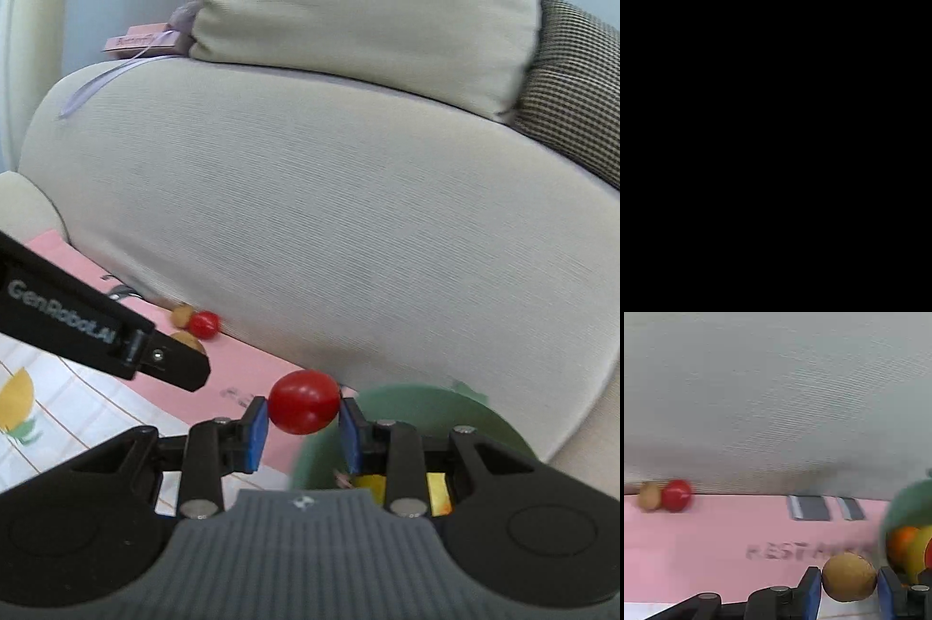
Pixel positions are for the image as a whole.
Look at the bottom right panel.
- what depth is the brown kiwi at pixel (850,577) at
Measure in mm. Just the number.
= 126
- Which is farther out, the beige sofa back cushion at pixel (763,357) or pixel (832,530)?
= pixel (832,530)
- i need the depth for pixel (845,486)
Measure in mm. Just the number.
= 363
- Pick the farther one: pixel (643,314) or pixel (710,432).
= pixel (710,432)
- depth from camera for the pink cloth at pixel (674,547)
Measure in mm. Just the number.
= 284
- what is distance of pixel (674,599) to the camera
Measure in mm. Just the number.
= 249
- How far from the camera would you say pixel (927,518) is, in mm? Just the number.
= 325
